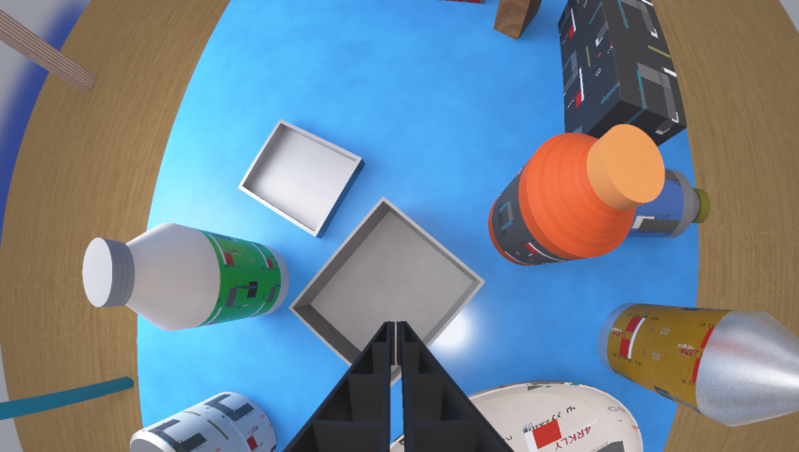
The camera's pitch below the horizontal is 79°.
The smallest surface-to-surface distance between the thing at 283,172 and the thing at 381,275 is 2.5 cm.
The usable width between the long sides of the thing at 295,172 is 6.2 cm.
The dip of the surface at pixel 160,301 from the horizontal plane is 61°.
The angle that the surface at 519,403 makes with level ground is 0°.
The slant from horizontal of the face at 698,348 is 90°.
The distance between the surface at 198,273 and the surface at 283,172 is 13.5 cm.
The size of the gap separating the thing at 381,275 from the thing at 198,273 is 1.9 cm.
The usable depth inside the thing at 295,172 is 1.0 cm.
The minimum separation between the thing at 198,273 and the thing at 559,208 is 15.7 cm.
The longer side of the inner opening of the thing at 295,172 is 7.9 cm.
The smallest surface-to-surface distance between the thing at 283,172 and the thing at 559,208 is 10.3 cm.
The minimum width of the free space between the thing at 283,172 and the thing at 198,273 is 2.7 cm.
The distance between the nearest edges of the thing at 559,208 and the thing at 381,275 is 2.6 cm.
